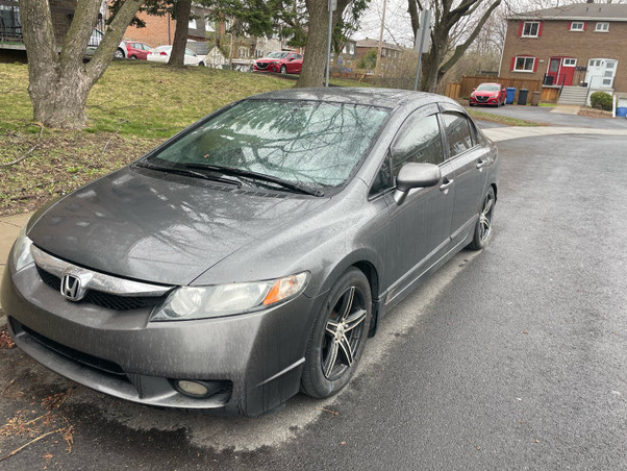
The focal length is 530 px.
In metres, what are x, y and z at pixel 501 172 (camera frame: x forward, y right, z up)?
(10.86, 3.84, 1.29)

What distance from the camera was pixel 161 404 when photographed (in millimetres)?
2351

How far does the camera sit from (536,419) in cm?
293

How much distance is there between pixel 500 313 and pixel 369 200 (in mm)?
1819

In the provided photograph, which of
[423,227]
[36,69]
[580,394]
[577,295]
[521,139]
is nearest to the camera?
[580,394]

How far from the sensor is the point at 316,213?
2.89m

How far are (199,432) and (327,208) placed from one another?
134 centimetres

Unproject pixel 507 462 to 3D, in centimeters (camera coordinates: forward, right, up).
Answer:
(257, 94, -110)

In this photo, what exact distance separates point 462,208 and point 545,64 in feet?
153

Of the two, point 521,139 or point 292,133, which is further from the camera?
point 521,139

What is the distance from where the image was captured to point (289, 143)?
3587 mm

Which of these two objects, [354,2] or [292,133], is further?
[354,2]

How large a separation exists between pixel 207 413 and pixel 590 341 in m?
2.91

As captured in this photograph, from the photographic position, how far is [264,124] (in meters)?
3.85

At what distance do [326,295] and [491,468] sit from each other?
44.6 inches

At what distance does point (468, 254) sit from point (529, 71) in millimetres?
45826

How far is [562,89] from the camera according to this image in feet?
141

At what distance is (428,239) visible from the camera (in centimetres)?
396

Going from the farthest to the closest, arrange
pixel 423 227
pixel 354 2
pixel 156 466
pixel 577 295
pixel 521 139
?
pixel 354 2
pixel 521 139
pixel 577 295
pixel 423 227
pixel 156 466

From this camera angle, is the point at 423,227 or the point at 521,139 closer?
the point at 423,227

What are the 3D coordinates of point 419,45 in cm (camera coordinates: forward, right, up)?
(1211, 241, 433)

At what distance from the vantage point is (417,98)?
418cm

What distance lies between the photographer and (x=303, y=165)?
3380 mm
